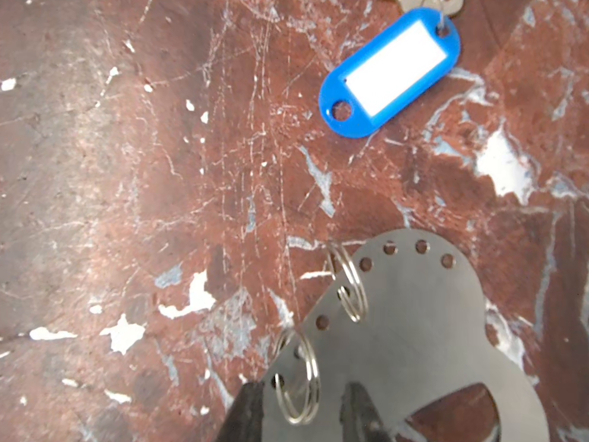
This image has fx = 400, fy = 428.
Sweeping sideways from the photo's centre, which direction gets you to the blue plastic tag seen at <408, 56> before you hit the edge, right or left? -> right
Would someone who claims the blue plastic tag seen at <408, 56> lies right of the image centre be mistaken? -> no
